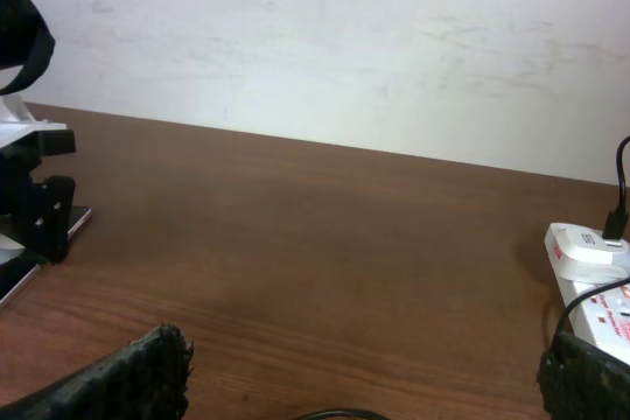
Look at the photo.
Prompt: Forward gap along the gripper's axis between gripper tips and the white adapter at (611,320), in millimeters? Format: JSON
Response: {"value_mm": 168}

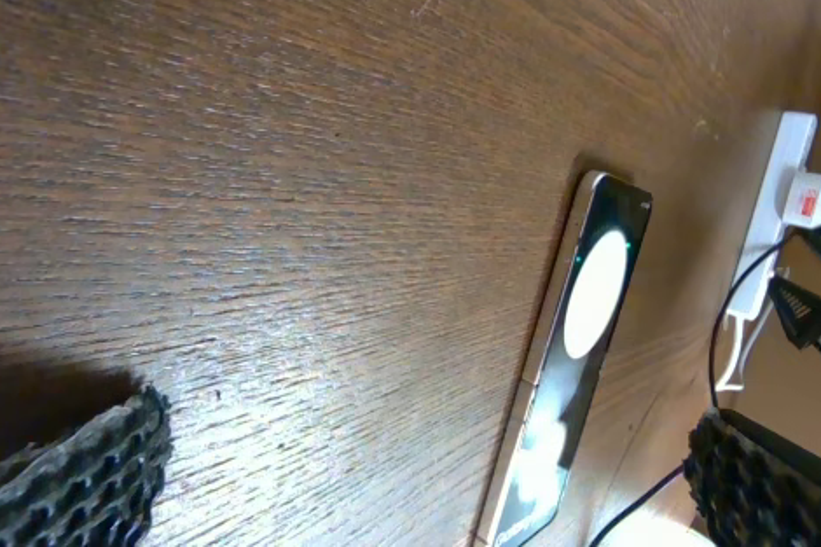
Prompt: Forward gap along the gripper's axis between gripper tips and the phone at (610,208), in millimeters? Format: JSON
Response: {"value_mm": 134}

